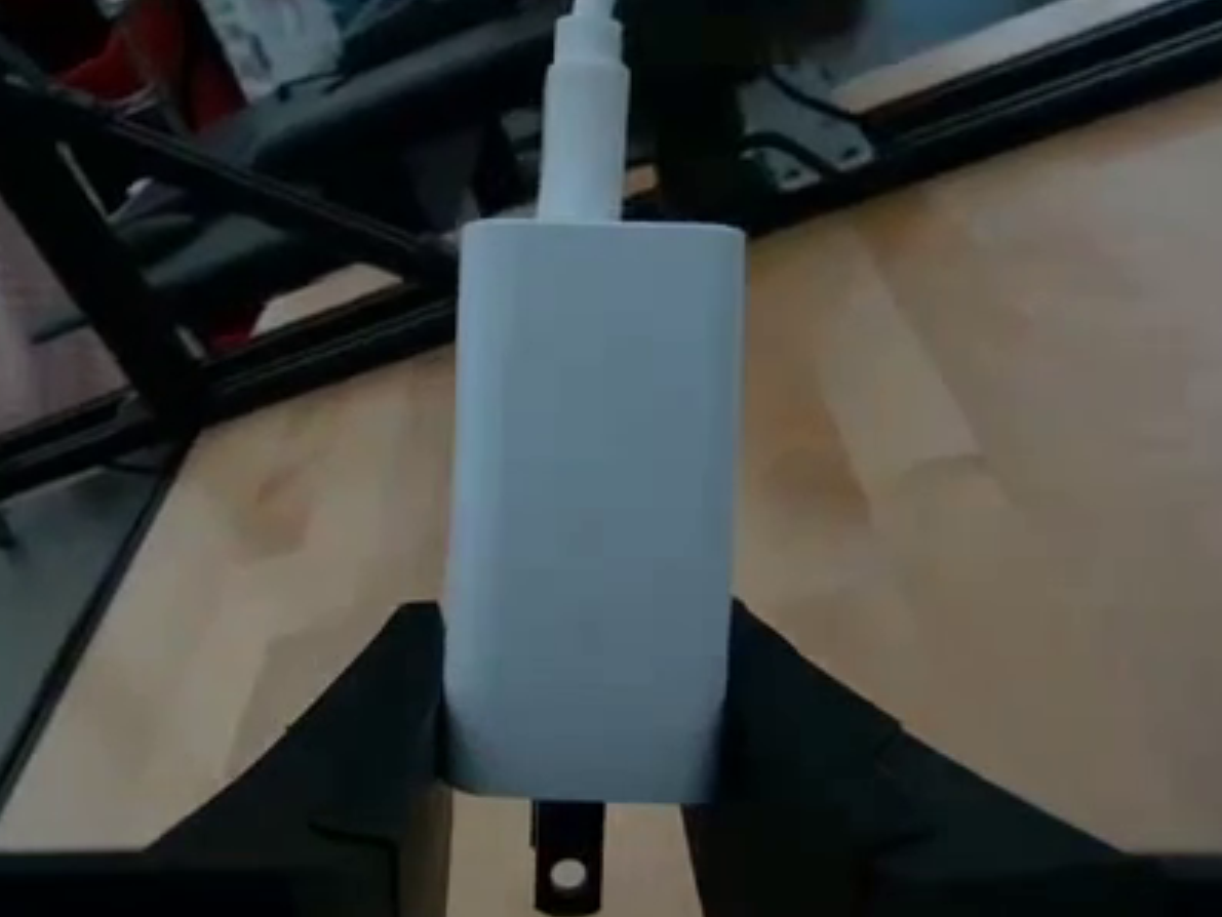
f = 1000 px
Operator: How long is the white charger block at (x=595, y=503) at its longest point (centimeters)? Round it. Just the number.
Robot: 5
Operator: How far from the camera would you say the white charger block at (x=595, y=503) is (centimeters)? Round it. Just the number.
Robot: 8
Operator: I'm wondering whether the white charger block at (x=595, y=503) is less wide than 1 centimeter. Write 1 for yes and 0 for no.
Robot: 0
